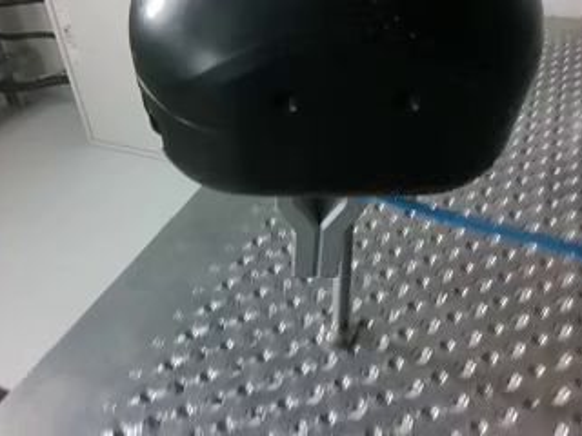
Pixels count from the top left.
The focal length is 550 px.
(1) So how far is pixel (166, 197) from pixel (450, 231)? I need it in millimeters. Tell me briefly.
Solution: The estimated distance from pixel (450, 231) to pixel (166, 197) is 1314 mm.
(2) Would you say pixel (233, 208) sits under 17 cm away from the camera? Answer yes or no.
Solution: no
